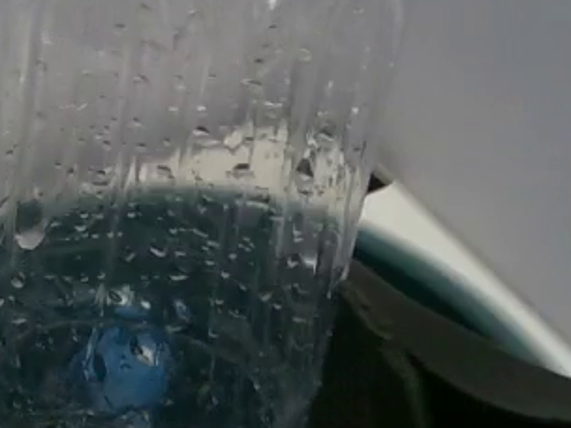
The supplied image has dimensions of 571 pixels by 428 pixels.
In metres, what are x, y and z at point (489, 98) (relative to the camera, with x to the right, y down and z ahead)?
(0.140, -0.081, 0.536)

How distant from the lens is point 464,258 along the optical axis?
23.41 inches

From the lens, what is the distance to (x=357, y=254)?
1.925 ft

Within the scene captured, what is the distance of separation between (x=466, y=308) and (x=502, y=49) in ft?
0.604

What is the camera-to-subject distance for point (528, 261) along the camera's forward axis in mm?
553

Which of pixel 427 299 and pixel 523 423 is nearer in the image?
pixel 523 423

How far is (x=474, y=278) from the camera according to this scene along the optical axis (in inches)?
22.90

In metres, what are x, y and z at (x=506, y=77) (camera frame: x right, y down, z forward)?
(0.146, -0.092, 0.518)

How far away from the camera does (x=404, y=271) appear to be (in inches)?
22.76

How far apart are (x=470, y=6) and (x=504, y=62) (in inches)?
1.82

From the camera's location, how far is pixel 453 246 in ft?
1.979

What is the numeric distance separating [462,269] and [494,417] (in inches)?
20.97

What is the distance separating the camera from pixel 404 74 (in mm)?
599

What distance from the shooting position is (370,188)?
2.119ft

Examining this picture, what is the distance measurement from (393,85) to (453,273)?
0.514 feet
